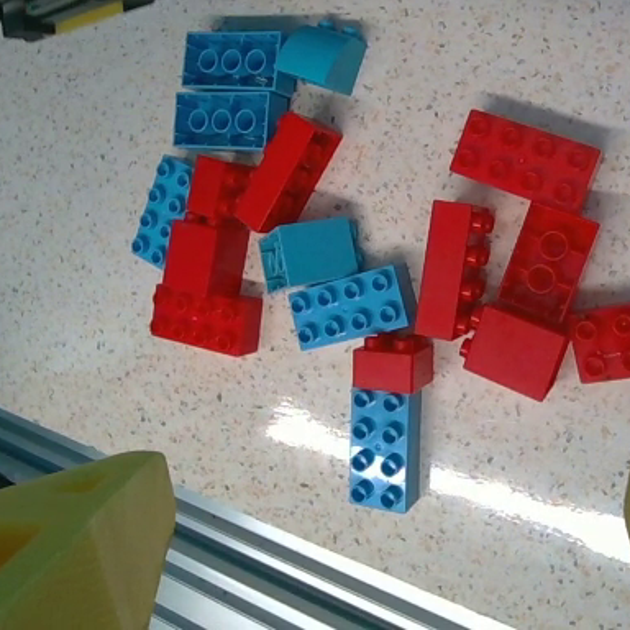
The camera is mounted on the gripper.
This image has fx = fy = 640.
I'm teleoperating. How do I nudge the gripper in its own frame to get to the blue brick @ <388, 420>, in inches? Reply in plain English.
Measured from the fingertips in the gripper's own frame, the blue brick @ <388, 420> lies 0.1 in to the left, 5.9 in down and 7.2 in forward.
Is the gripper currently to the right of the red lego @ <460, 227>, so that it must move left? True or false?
False
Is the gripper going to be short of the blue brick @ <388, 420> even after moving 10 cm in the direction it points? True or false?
True
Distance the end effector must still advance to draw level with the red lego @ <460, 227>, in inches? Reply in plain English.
The axial distance from the jaws to the red lego @ <460, 227> is 7.9 in.
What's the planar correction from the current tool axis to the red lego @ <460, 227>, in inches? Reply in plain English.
The alignment correction needed for the red lego @ <460, 227> in the end effector's frame is 1.2 in to the right and 2.0 in down.
